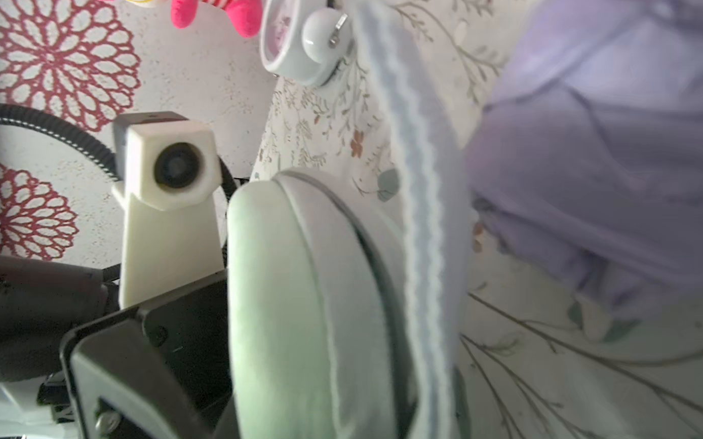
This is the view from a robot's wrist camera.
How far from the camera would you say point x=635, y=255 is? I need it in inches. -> 2.9
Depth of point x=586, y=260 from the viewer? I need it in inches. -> 3.2
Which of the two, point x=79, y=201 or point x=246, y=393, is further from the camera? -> point x=79, y=201
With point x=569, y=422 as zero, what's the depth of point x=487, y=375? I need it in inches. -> 0.9
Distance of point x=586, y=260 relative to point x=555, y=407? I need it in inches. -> 2.4
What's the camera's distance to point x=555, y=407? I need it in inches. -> 4.7
